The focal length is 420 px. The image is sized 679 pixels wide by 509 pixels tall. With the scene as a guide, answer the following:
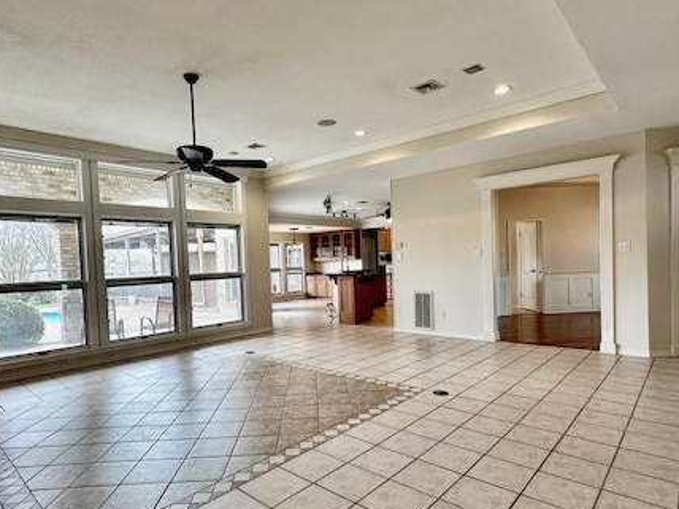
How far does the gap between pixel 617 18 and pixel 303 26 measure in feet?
6.39

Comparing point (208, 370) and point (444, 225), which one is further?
point (444, 225)

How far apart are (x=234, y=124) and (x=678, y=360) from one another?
5.65 m

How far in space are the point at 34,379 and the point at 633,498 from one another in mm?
5689

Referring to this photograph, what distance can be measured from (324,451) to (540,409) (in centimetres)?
181

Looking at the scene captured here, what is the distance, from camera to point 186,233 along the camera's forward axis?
256 inches

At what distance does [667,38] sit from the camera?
295 cm

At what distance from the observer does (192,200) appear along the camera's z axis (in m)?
6.66

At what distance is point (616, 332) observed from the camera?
5187 millimetres

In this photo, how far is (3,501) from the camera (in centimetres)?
220

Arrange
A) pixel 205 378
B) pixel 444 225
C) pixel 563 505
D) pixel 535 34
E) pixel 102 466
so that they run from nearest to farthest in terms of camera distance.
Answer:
pixel 563 505 → pixel 102 466 → pixel 535 34 → pixel 205 378 → pixel 444 225

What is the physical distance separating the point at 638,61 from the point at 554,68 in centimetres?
66

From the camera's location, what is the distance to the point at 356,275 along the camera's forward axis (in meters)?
8.77

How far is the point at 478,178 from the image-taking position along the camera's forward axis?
20.4 ft

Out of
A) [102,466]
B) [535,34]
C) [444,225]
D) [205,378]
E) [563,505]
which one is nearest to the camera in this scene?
[563,505]

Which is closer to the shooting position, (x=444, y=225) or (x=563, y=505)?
(x=563, y=505)

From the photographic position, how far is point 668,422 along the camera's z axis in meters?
3.06

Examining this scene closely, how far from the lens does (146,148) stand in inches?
230

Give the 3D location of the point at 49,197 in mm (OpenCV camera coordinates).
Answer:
(-3618, -697, 5144)

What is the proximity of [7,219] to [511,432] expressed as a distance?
572cm

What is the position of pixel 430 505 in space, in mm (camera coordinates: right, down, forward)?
(458, 1278, 2087)

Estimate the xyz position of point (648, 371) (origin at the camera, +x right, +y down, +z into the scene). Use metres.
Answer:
(3.14, 1.21, 4.37)

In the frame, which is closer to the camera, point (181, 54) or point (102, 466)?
point (102, 466)
